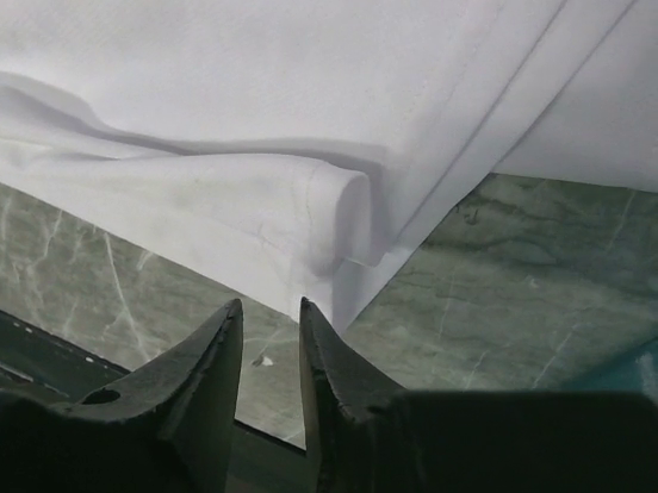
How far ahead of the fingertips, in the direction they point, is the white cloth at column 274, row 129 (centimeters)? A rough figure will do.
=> around 6 cm
